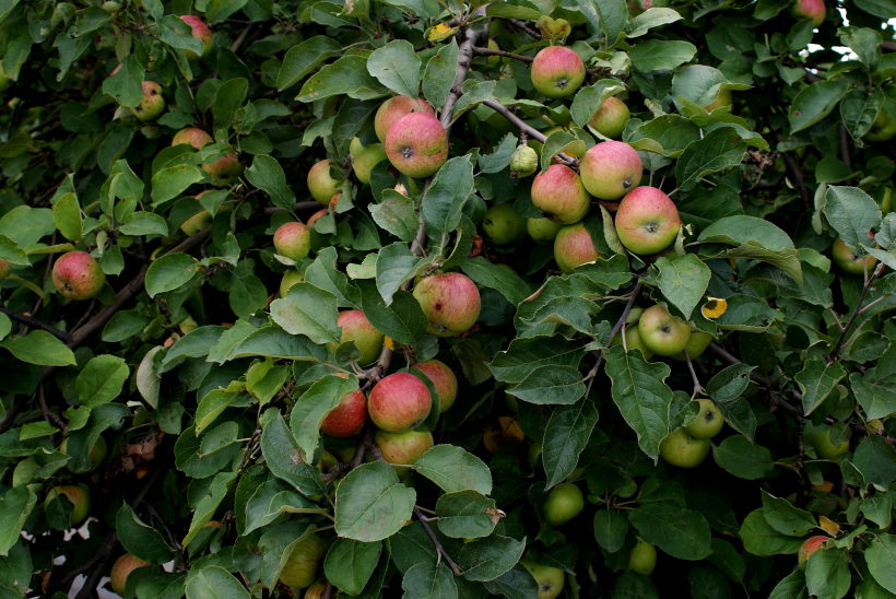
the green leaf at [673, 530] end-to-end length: 9.3 cm.
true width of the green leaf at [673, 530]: 4.9 cm.
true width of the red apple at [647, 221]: 5.7 cm.
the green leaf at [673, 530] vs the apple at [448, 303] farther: The green leaf.
